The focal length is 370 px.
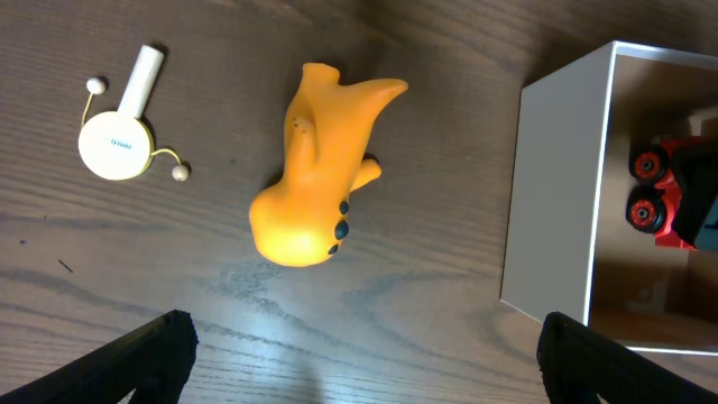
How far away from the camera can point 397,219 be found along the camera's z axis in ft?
1.00

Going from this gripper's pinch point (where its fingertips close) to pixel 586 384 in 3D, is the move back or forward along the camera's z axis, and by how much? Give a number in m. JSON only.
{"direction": "back", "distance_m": 0.020}

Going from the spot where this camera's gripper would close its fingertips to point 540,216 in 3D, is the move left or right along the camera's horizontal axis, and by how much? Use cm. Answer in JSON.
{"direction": "right", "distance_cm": 13.4}

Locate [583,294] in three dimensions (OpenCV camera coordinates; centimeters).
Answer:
(13.1, 5.4, 21.2)

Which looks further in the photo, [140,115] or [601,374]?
[140,115]

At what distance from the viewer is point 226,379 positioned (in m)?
0.29

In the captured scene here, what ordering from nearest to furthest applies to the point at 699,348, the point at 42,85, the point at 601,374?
the point at 601,374 < the point at 699,348 < the point at 42,85

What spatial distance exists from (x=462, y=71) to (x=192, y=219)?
10.00 inches

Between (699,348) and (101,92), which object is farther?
(101,92)

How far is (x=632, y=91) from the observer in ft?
0.96

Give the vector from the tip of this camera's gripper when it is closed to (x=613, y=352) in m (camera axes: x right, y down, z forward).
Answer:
(0.050, -0.005, -0.026)

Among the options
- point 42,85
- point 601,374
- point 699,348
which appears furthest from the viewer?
point 42,85

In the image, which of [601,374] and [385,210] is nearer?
[601,374]

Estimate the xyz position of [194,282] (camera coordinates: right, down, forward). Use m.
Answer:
(-0.132, 0.063, 0.286)

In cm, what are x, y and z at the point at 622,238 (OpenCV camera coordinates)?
(23.9, 3.3, 33.2)

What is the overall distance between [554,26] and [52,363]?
0.49 m

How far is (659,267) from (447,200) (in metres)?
0.22

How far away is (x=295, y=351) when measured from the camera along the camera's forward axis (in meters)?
0.30

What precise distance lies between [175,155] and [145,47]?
0.08 metres

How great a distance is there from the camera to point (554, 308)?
239 mm

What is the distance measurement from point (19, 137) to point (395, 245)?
0.30 m

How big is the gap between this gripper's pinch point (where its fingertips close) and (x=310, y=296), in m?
0.21

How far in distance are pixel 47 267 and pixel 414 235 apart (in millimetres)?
284

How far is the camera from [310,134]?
219mm

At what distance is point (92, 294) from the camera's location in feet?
0.91

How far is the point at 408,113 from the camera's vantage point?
306 mm

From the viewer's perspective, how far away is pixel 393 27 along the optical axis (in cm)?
30.3
